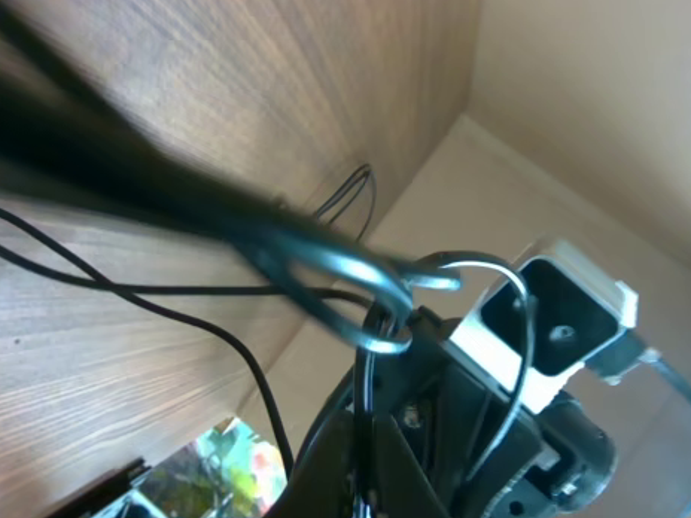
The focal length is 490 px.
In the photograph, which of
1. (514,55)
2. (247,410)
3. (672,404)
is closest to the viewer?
(514,55)

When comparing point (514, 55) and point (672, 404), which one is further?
point (672, 404)

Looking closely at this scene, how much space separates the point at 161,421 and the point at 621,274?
0.824 meters

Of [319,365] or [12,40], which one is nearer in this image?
[12,40]

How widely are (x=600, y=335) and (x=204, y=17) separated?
0.225 m

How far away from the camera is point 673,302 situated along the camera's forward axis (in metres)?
0.873

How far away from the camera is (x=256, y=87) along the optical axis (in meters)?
0.310

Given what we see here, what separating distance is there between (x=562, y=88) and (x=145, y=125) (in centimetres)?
57.8

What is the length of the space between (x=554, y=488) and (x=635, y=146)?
1.959 ft

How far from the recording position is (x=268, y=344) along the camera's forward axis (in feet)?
2.763

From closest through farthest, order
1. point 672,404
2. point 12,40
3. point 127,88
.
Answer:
point 12,40
point 127,88
point 672,404

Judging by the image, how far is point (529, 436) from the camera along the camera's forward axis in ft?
0.600

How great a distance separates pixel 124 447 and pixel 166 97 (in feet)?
1.492

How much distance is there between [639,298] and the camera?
884 millimetres

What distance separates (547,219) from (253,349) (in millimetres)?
598

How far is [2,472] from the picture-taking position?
1.180 ft

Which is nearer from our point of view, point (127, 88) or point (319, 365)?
point (127, 88)

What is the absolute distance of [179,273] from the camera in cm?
38.9

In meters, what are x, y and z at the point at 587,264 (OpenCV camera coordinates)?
(0.094, 0.002, 0.183)

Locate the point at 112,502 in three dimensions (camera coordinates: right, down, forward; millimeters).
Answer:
(-272, 285, 571)

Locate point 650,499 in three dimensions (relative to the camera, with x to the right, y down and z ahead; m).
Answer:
(0.572, 0.452, 0.870)

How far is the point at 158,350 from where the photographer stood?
0.455 metres

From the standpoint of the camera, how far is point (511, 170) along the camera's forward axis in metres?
0.936
